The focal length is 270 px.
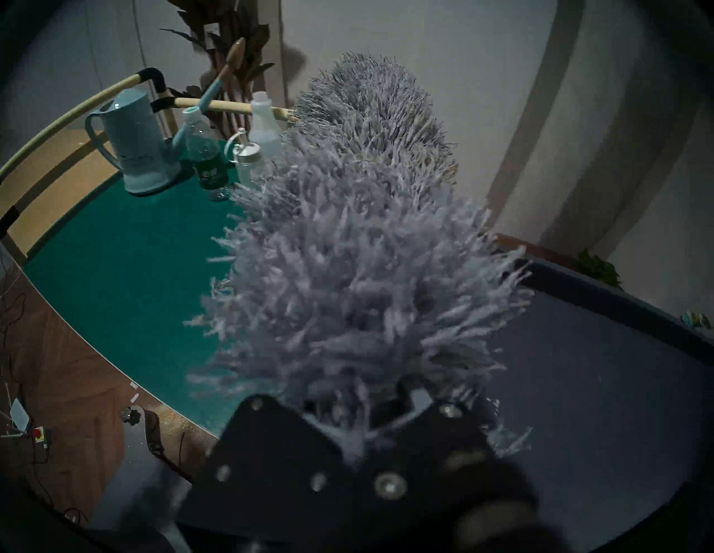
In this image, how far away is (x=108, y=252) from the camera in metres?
0.46

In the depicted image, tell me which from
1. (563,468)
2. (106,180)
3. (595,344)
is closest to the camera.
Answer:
(563,468)

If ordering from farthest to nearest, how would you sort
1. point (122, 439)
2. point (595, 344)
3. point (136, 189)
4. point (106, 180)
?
point (122, 439) > point (106, 180) > point (136, 189) > point (595, 344)

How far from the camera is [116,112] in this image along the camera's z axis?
0.43 meters

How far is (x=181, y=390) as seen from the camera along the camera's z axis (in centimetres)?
32.3

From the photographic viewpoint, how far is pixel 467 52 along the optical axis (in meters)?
0.98

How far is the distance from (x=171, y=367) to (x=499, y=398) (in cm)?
41.9

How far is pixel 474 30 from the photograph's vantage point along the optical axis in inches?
35.51

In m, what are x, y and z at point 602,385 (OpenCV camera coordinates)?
(0.333, 0.147, 0.300)

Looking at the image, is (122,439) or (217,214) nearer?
(217,214)

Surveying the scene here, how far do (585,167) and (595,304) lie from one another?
142.1 centimetres

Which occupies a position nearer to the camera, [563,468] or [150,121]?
[563,468]

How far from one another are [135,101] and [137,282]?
36.7cm

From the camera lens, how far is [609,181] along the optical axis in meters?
1.24

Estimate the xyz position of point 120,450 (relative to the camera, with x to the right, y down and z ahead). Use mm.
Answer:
(-910, 684, 836)

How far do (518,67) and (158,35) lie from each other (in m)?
2.31

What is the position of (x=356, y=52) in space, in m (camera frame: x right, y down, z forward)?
(0.020, -1.159, 1.272)

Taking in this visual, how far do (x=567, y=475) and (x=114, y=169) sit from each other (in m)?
1.19

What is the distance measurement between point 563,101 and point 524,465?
1.58 metres

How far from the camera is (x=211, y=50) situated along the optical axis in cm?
114.6

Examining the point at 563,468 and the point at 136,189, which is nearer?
the point at 563,468

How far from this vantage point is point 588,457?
247 millimetres

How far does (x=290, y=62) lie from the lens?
1.41 metres
